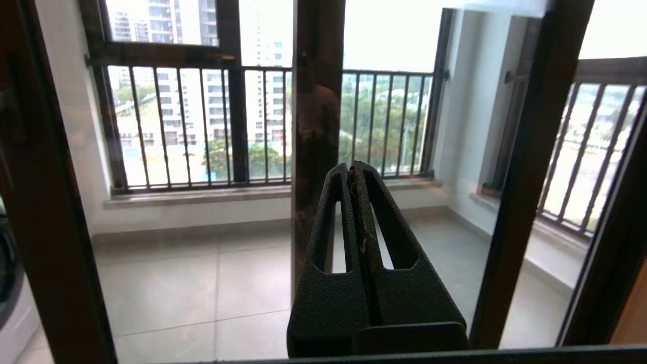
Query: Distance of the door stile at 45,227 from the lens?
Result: 0.460m.
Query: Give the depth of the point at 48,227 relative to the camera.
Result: 0.462m.
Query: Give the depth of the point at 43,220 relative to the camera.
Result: 0.458m.
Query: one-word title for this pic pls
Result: Balcony
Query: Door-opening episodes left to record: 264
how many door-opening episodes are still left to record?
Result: 264 episodes
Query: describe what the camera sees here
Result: A black gripper points at dark-framed glass doors, with a bare tiled balcony, railed windows, and tall buildings and trees beyond.
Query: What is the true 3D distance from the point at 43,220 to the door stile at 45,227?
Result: 0.011m.
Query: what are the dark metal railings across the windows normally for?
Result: They keep people from falling out of the windows.
